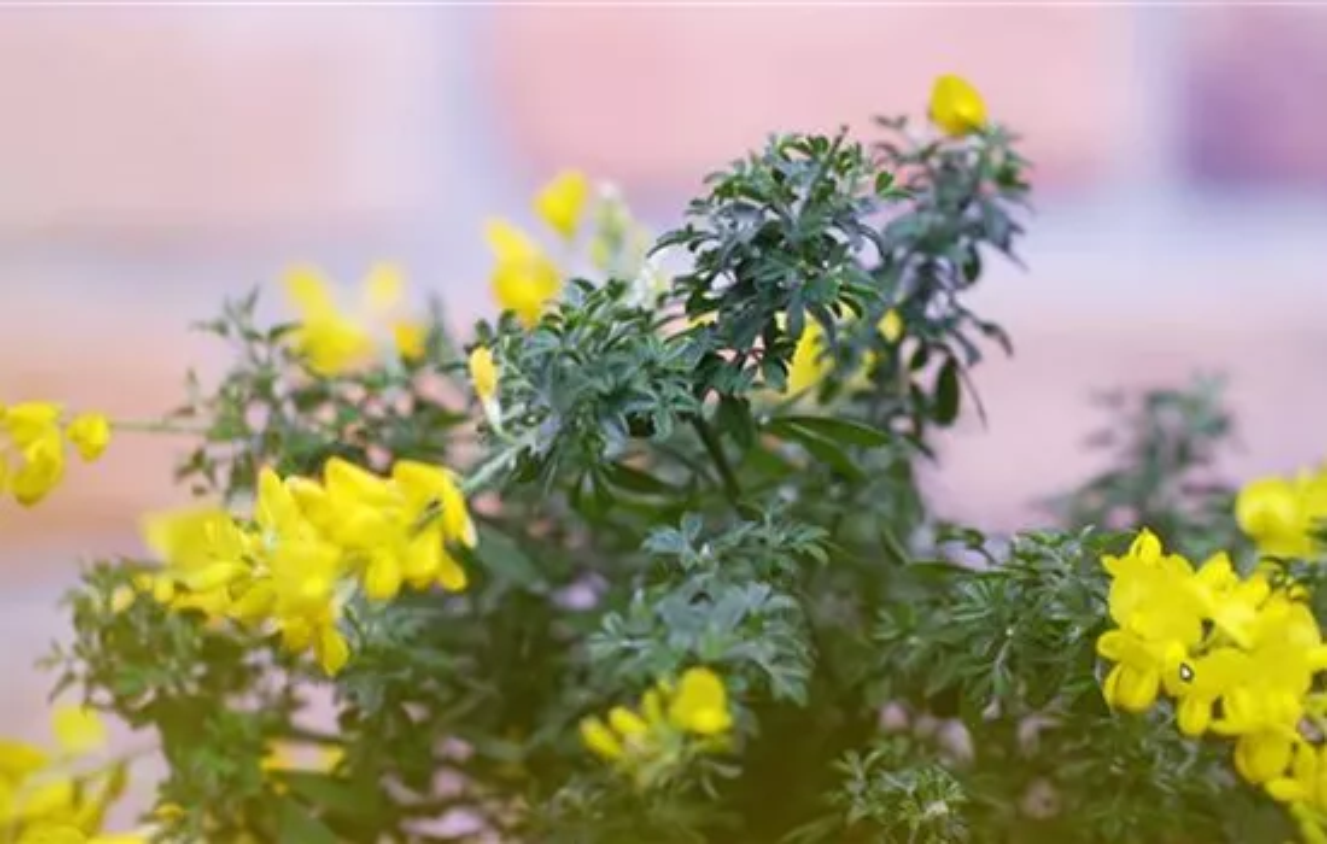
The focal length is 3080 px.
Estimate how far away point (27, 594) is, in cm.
105.1
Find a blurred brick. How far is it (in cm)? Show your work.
Location: (799, 83)
Endpoints: (495, 88), (1127, 78)
Size in the image = sqrt((1127 - 495)^2 + (88 - 78)^2) = 632 px
Physical size ≈ 20.6 cm
Distance from the camera = focal length * physical size / size in the image = 3080 * 20.6 / 632 = 100.4 cm
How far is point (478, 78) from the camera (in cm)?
101.1
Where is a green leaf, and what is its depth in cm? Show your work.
Location: (838, 430)
Endpoints: (770, 423), (891, 440)
Size in the image = sqrt((891 - 770)^2 + (440 - 423)^2) = 122 px
Physical size ≈ 2.3 cm
Distance from the camera = focal length * physical size / size in the image = 3080 * 2.3 / 122 = 58.1 cm
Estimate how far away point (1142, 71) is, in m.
1.002
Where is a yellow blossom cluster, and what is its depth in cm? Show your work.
Location: (314, 551)
Endpoints: (112, 599), (469, 522)
Size in the image = sqrt((469 - 112)^2 + (599 - 522)^2) = 365 px
Physical size ≈ 6.4 cm
Distance from the camera = focal length * physical size / size in the image = 3080 * 6.4 / 365 = 54.0 cm
